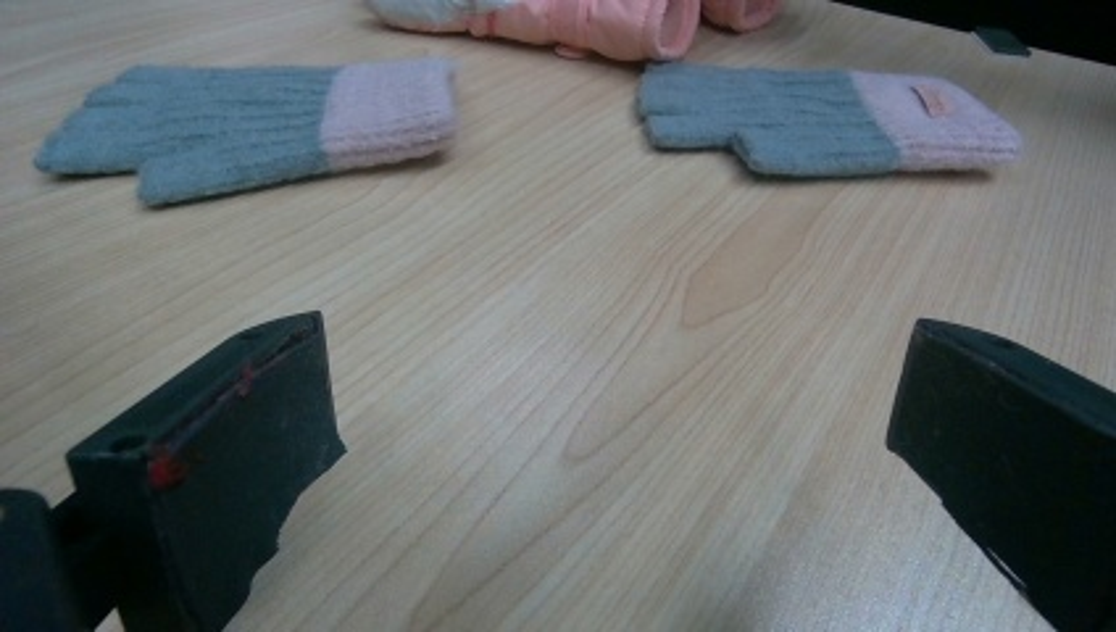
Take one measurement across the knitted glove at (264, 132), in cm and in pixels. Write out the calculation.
Physical span ≈ 15.7 cm
Edges: (48, 138), (453, 127)
Apparent span = √((453 − 48)² + (138 − 127)²) = 405 px
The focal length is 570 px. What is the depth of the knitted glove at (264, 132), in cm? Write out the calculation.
Depth = focal length × physical span / apparent span = 570 × 15.7 / 405 = 22.1 cm
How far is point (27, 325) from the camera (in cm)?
16.3
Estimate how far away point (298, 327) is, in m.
0.08
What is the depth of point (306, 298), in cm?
17.5
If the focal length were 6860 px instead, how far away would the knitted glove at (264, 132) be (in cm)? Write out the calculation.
Depth = focal length × physical span / apparent span = 6860 × 15.7 / 405 = 265.9 cm
